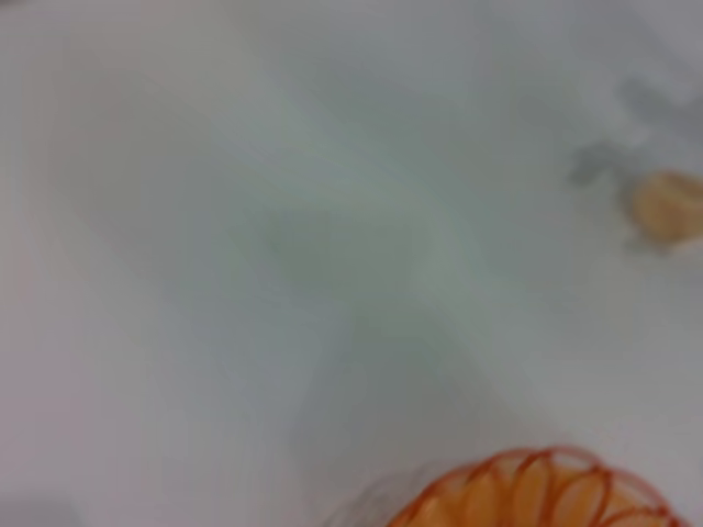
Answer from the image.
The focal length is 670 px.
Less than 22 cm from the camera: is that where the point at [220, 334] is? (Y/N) N
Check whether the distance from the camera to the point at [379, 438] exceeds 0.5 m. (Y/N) N
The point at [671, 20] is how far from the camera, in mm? 728 mm
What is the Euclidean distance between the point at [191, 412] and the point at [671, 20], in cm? 68 cm
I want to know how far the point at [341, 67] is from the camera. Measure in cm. 50 cm
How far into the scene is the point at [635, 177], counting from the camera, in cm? 55 cm
